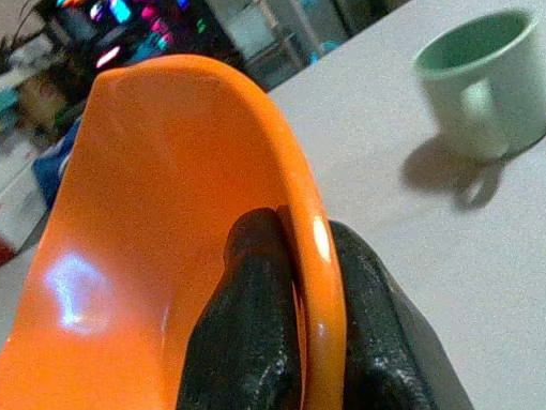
Prompt: What is the maximum extent of the pale green cup?
Response: 102 mm

